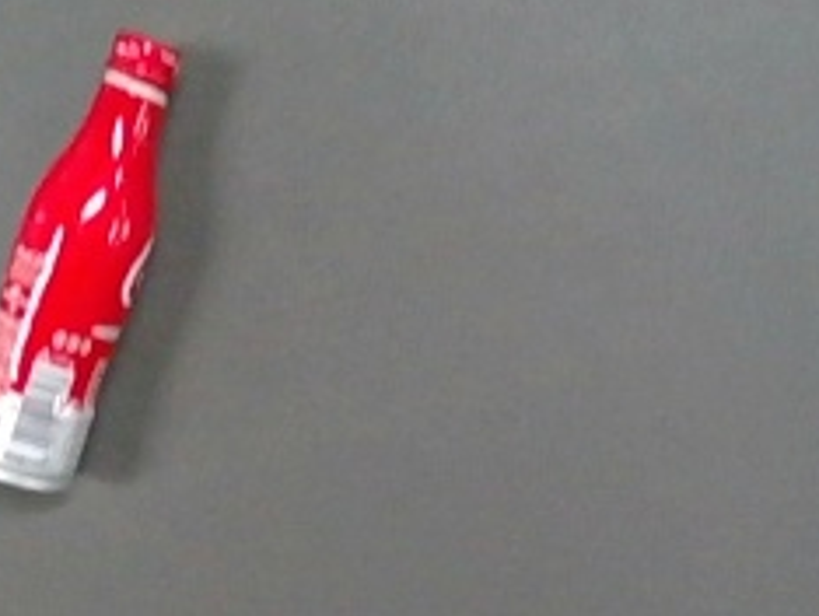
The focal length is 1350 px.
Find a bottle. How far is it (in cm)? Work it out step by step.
Pixel: (89, 222)
Edges: (4, 480), (151, 39)
Apparent span = sqrt((151 - 4)^2 + (480 - 39)^2) = 465 px
Real span: about 19.1 cm
Distance from the camera = focal length * real span / apparent span = 1350 * 19.1 / 465 = 55.5 cm
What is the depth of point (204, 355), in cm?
59.6
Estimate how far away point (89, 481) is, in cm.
60.5
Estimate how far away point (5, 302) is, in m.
0.554
